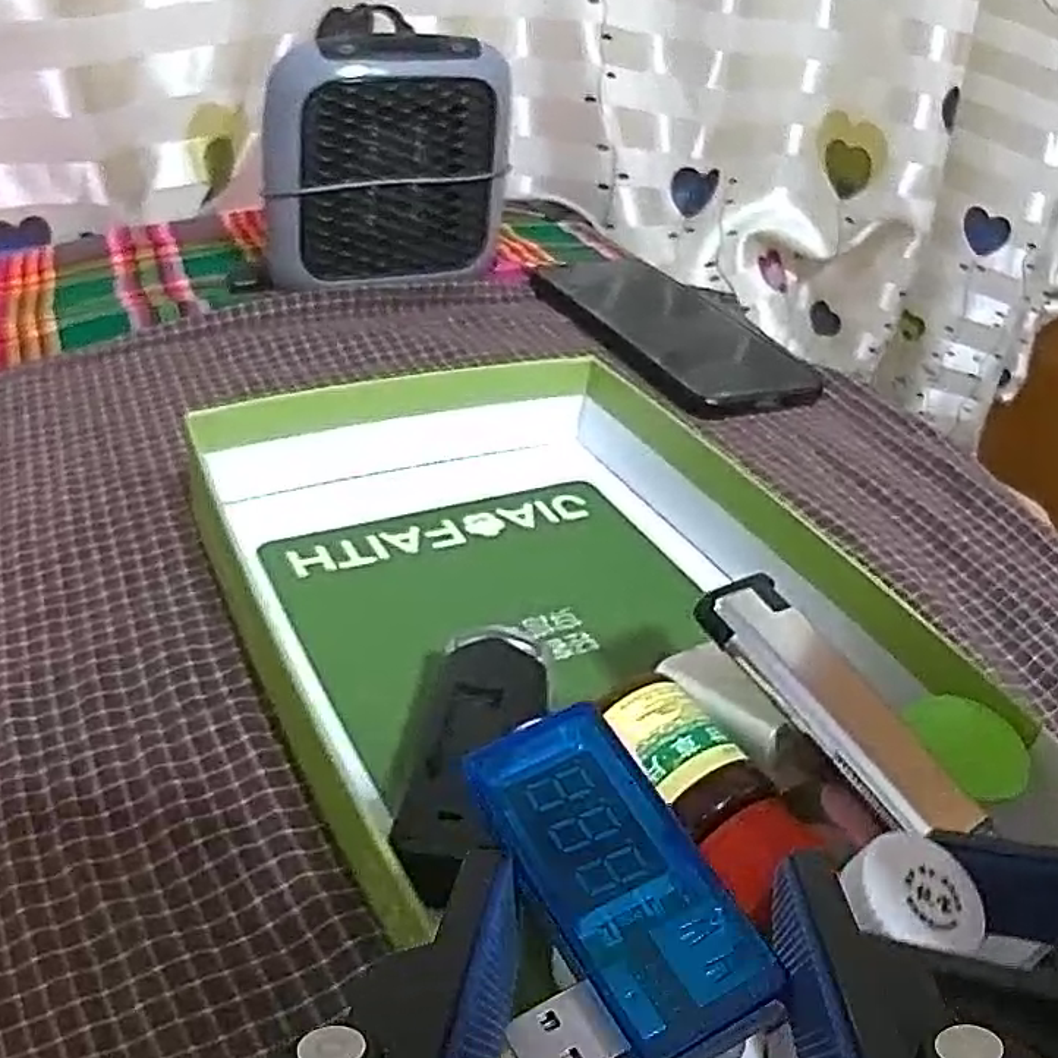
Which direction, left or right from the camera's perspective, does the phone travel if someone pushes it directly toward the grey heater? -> left
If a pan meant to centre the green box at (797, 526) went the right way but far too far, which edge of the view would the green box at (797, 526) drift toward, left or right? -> left
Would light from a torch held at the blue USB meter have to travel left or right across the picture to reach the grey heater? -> left
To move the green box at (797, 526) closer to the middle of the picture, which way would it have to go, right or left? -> left
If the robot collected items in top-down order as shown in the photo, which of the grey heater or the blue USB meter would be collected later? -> the blue USB meter
